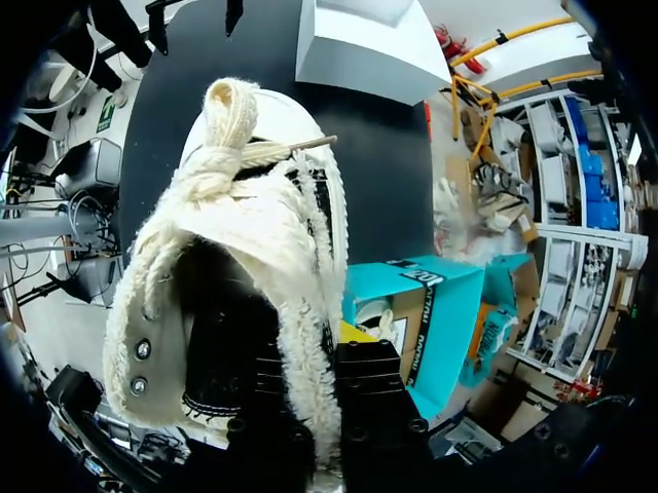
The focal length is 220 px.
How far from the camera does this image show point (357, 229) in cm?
41.8

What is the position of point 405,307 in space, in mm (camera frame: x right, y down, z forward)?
(180, 151, 472)

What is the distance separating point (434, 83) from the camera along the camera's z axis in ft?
1.028

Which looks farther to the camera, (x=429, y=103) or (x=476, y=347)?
(x=429, y=103)

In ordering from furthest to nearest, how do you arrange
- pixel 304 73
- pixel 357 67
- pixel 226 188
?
1. pixel 304 73
2. pixel 357 67
3. pixel 226 188

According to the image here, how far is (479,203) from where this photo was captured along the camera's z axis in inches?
52.40

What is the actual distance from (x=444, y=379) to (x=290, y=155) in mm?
567

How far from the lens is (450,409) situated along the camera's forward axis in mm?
1678

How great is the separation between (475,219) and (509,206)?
1.032ft

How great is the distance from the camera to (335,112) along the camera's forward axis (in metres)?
0.378

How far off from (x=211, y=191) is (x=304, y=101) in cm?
39.0

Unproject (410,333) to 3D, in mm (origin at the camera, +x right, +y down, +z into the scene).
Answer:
(206, 227, 486)

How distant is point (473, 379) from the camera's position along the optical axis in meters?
1.178

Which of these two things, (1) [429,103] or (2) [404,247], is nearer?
(2) [404,247]

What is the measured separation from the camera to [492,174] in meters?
1.204

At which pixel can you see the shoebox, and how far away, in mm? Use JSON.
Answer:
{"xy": [411, 309], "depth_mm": 479}

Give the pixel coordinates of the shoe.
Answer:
(248,236)

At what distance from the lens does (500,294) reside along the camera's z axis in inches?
44.55

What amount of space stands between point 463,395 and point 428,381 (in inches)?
92.75
